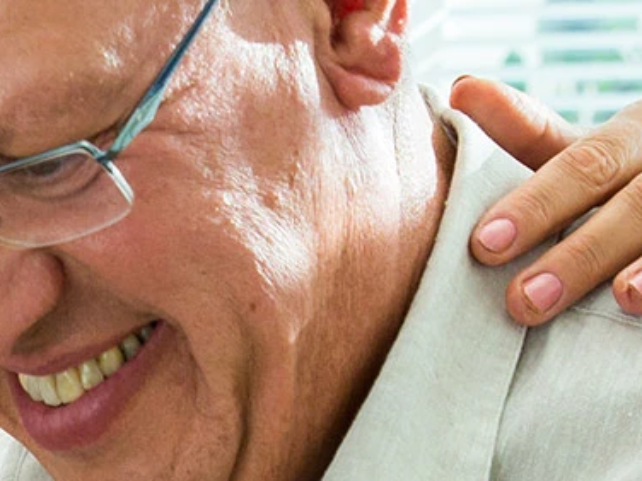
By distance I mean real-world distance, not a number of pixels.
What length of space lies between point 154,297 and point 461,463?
135 mm

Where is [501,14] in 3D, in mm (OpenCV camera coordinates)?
(199, -262, 3415)

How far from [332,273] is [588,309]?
0.36 ft

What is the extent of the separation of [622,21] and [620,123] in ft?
6.98

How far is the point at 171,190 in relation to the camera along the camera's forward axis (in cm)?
110

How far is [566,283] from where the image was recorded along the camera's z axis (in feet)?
3.85

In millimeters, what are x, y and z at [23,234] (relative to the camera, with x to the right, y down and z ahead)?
(-115, -2, 1112)

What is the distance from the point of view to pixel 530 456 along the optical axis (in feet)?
3.81

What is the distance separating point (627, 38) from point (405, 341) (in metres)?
2.24

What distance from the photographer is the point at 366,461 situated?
3.79ft

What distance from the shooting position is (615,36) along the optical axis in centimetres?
337

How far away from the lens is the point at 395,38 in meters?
1.15

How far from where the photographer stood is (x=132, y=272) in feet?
3.66

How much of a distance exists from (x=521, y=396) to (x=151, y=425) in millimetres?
146

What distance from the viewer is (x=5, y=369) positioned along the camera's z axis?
3.83ft

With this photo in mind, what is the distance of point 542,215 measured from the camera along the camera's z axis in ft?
3.95

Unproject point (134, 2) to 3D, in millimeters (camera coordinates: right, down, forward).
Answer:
(-70, -90, 1085)
